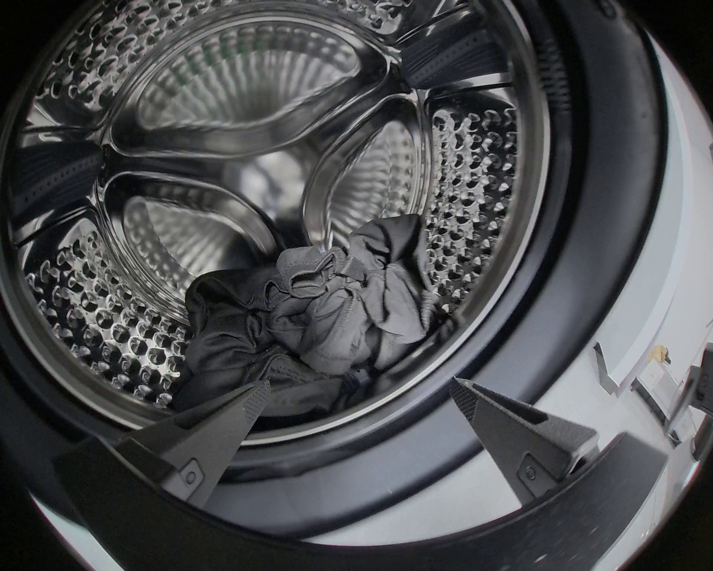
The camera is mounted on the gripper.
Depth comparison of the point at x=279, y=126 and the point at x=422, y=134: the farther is the point at x=422, y=134.
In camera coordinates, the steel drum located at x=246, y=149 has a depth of 0.167 m.
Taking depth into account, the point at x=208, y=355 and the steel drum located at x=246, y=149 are 0.208 m apart.
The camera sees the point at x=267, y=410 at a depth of 0.119 m.
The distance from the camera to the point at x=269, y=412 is 0.118 m.
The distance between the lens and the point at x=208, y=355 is 0.123 m.
